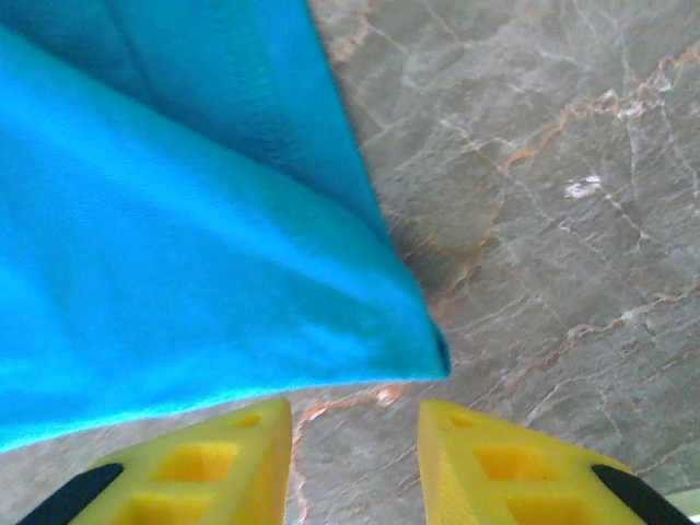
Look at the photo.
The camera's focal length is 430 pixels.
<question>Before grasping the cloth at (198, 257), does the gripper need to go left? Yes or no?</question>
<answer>Yes.</answer>
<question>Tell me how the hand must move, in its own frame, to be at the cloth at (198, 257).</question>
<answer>Left: 4.2 cm / up: 2.3 cm / forward: 3.4 cm.</answer>
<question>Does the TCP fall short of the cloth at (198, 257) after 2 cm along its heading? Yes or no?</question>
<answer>Yes.</answer>
